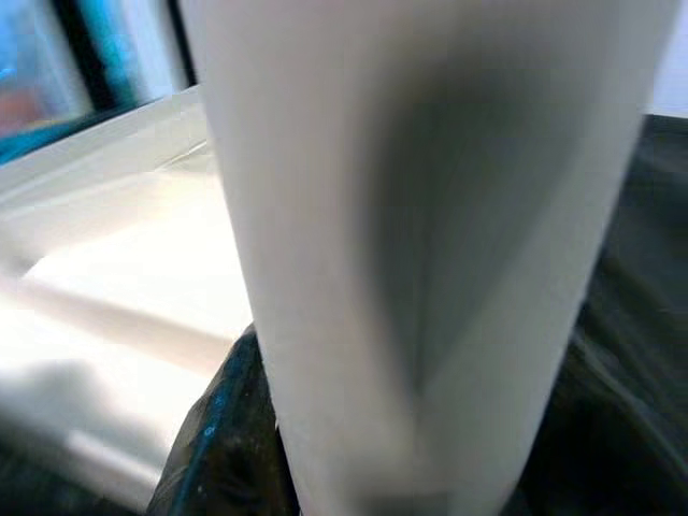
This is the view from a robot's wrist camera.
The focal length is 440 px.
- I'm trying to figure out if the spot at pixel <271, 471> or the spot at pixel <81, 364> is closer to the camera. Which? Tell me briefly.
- Going with the spot at pixel <271, 471>.
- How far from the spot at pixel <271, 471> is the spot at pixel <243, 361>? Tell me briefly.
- It's about 0.016 metres.
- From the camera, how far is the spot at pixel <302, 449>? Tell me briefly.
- 0.062 metres from the camera.
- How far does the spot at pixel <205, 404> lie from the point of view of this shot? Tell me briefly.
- I'd estimate 0.063 metres.
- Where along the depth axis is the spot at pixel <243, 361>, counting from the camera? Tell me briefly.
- It's roughly 0.067 metres from the lens.
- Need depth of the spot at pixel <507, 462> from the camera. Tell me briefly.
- Estimated at 0.060 metres.
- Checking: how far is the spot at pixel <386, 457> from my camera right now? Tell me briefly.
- Around 0.056 metres.
